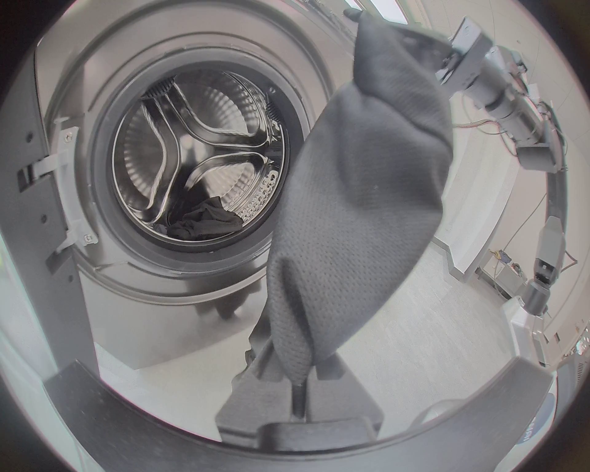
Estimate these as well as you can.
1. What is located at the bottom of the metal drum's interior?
A piece of dark fabric lies at the bottom of the drum.
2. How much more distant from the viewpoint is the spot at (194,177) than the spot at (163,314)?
16.9 centimetres.
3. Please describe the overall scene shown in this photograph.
A gripper in the foreground holds a piece of dark grey fabric in front of an open front-loading washing machine. Another robotic arm is visible on the right, near the upper part of the fabric. The surroundings are pale, and the view is curved by a wide-angle lens.
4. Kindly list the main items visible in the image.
Washing machine, dark fabric items, gripper, robotic arm, cables.
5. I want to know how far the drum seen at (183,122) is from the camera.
29.1 centimetres.
